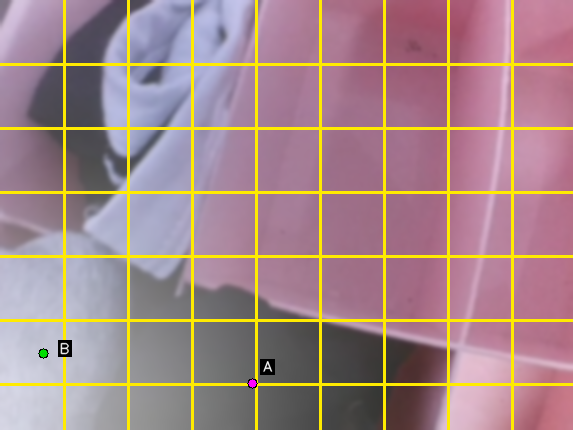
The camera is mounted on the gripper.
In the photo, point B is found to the left of the gripper.
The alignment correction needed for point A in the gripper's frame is 1 cm to the left and 3 cm up.
